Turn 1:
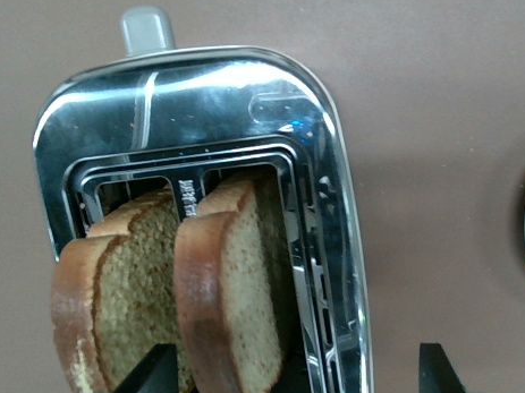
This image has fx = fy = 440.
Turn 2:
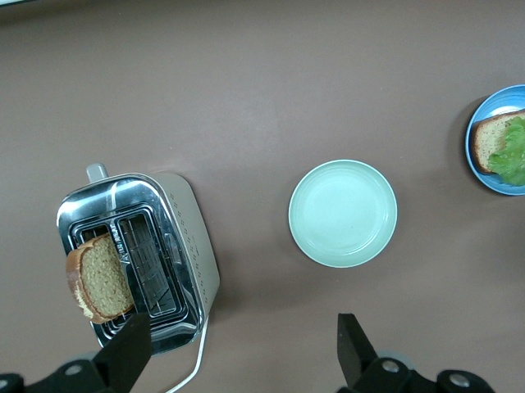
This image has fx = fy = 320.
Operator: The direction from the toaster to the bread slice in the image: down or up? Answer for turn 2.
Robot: down
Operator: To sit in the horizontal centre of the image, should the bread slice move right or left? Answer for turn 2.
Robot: right
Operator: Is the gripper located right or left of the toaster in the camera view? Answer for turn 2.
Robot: right
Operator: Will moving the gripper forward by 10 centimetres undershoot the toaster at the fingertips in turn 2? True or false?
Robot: True.
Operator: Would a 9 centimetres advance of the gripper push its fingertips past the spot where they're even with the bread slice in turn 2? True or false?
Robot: False.
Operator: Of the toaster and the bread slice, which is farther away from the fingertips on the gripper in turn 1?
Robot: toaster
